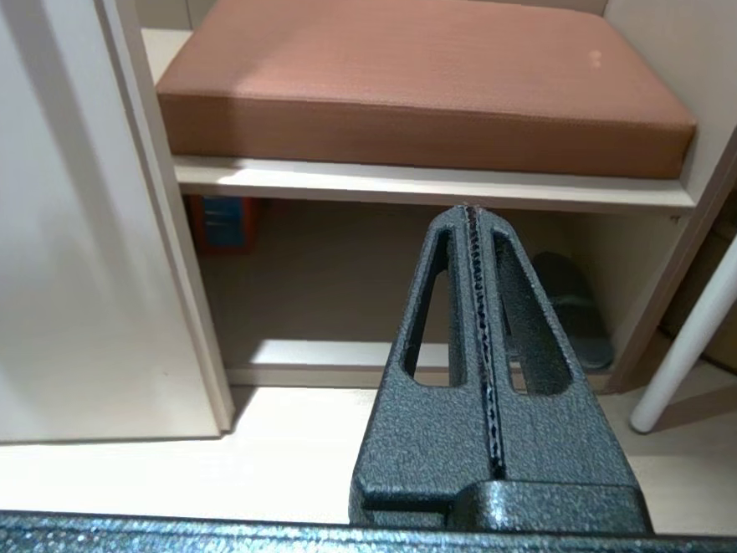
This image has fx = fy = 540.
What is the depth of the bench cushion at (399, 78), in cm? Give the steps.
Real size: about 66.6 cm
Endpoints: (169, 66), (671, 93)
Apparent size = sqrt((671 - 169)^2 + (93 - 66)^2) = 503 px
Depth = focal length * real size / apparent size = 540 * 66.6 / 503 = 71.5 cm
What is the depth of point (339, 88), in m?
0.660
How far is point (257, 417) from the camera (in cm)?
88.8
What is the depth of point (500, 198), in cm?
68.3
